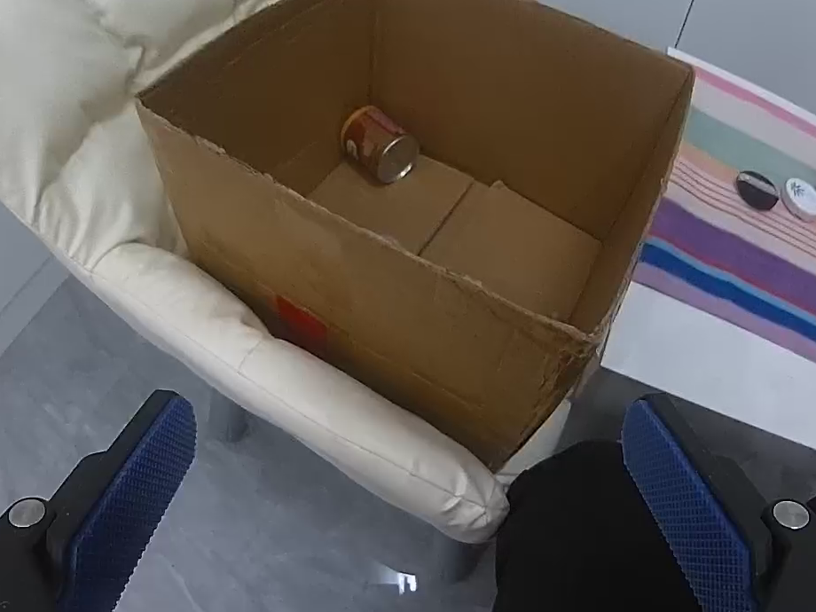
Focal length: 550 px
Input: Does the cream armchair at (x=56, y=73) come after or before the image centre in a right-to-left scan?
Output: After.
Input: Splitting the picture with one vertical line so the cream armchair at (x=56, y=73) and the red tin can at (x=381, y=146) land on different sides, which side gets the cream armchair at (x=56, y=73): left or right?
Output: Left.
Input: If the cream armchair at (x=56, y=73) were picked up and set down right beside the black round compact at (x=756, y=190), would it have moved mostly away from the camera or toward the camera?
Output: Away from the camera.
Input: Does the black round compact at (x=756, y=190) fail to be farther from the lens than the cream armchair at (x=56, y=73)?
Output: No.
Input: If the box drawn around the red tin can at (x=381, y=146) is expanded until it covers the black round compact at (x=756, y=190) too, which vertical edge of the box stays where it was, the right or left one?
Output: Left.
